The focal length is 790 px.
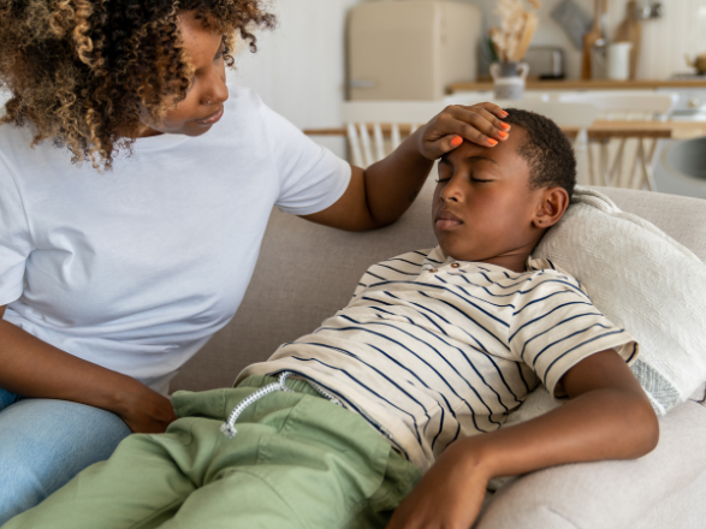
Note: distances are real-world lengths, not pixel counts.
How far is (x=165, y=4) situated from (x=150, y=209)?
0.95ft

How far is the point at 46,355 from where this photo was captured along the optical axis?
1.07 meters

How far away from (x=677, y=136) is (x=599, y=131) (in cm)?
24

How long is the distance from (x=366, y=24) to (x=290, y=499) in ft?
13.2

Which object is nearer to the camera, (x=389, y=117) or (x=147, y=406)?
(x=147, y=406)

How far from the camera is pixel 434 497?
754 millimetres

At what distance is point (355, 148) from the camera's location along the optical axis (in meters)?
2.90

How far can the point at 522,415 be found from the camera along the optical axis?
0.96 meters

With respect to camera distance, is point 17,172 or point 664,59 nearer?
point 17,172

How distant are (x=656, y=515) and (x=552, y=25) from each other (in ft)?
14.3

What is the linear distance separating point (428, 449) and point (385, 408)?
3.0 inches

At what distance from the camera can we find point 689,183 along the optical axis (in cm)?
424

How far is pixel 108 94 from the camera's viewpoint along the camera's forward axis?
97 cm

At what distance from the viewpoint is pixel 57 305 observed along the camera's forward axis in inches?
43.7

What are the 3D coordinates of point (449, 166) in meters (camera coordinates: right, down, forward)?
(0.14, -0.14, 1.14)

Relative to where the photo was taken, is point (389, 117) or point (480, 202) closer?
point (480, 202)

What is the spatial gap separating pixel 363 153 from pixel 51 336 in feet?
6.62

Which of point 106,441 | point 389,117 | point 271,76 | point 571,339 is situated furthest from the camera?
point 271,76

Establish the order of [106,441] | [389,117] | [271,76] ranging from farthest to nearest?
[271,76]
[389,117]
[106,441]

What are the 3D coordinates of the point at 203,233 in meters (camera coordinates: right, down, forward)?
(-0.22, -0.04, 1.14)

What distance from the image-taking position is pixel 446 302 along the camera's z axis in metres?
1.03

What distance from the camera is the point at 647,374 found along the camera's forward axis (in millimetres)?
953

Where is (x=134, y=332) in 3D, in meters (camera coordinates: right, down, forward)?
(-0.32, 0.10, 1.15)
